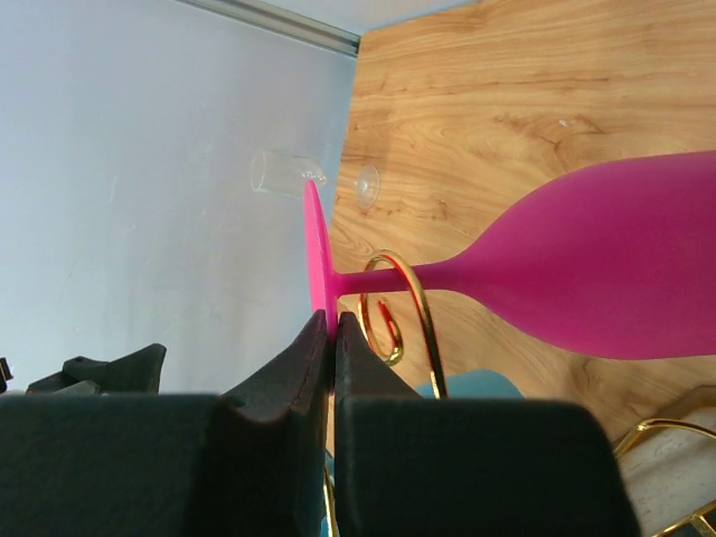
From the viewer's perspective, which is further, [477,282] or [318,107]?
[318,107]

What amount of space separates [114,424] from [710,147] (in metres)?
0.395

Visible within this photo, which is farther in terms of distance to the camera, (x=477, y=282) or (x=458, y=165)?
(x=458, y=165)

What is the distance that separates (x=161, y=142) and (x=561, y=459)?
74.7cm

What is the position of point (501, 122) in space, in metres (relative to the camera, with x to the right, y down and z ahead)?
(0.158, -0.154, 0.465)

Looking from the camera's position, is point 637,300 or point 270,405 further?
point 637,300

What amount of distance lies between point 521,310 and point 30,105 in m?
0.698

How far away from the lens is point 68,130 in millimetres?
612

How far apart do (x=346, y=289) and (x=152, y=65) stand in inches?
25.44

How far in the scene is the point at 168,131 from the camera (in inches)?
26.63

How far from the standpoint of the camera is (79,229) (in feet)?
2.151

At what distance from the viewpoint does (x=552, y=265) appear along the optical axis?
0.145 m

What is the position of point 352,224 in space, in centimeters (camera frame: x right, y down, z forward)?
(-0.3, -6.9, 72.4)

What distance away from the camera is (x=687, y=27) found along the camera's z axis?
0.320 m

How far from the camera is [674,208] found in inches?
5.31

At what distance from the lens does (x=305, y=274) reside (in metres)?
0.871

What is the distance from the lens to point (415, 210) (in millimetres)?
586
